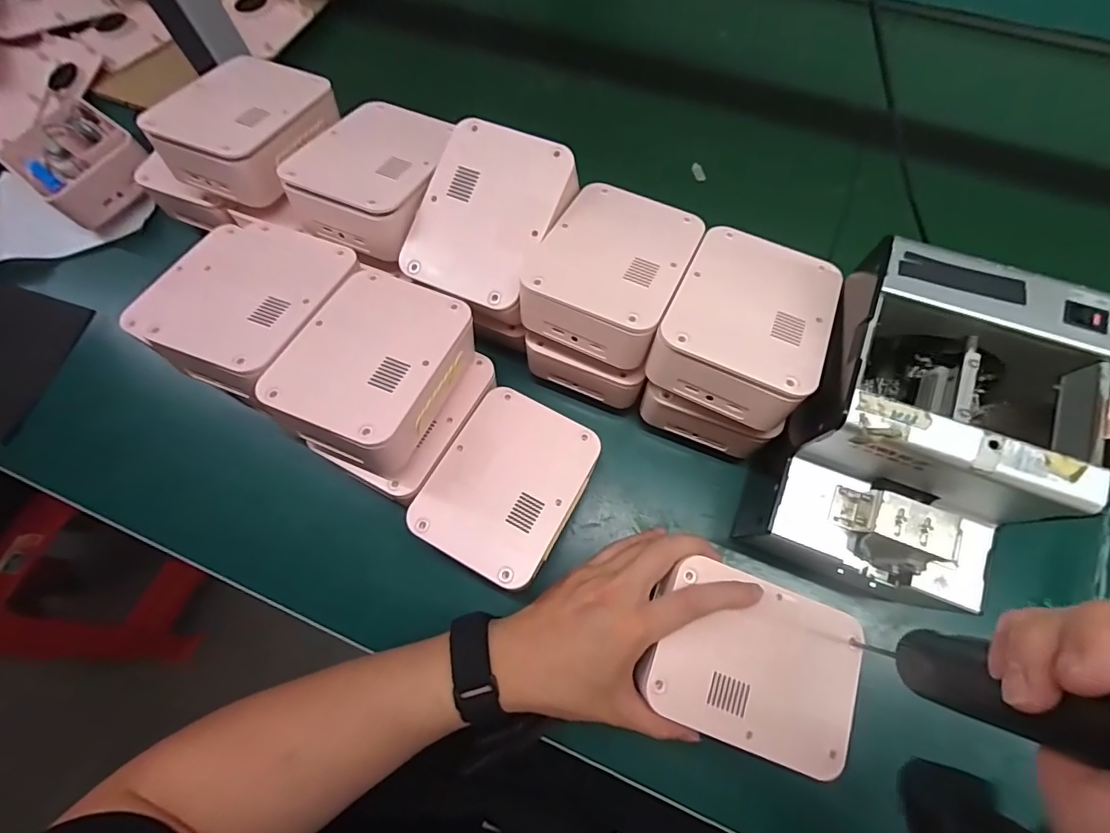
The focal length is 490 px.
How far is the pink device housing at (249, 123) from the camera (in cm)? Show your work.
Opposite edges: (175, 177), (328, 80)
Actual size ≈ 14.9 cm
Apparent size = √((328 − 175)² + (177 − 80)²) = 181 px
Distance from the camera = focal length × actual size ÷ apparent size = 490 × 14.9 ÷ 181 = 40.3 cm
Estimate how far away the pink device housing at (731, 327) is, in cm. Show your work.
Opposite edges: (785, 247), (714, 411)
Actual size ≈ 11.9 cm
Apparent size = √((785 − 714)² + (411 − 247)²) = 179 px
Distance from the camera = focal length × actual size ÷ apparent size = 490 × 11.9 ÷ 179 = 32.6 cm
